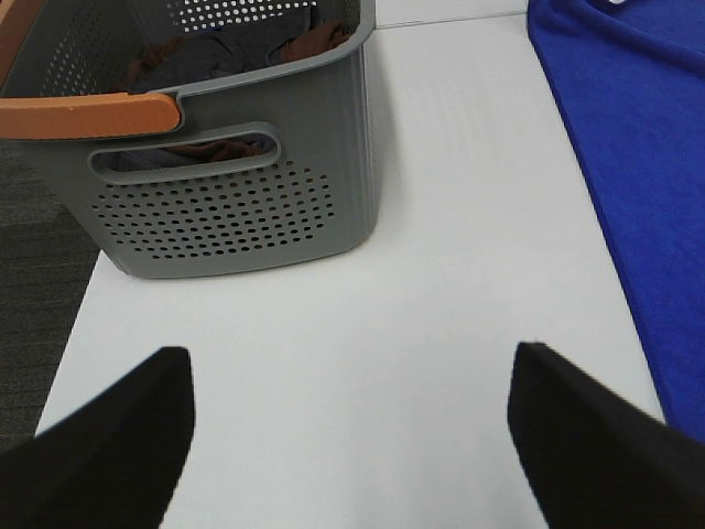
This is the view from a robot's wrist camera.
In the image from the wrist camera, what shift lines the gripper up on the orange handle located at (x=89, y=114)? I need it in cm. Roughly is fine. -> Shift it 14 centimeters to the left and 3 centimeters up.
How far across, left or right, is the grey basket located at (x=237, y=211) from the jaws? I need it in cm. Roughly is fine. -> Should be 8 centimeters to the left.
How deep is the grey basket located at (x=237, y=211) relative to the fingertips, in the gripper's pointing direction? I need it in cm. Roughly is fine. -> Close to 28 centimeters.
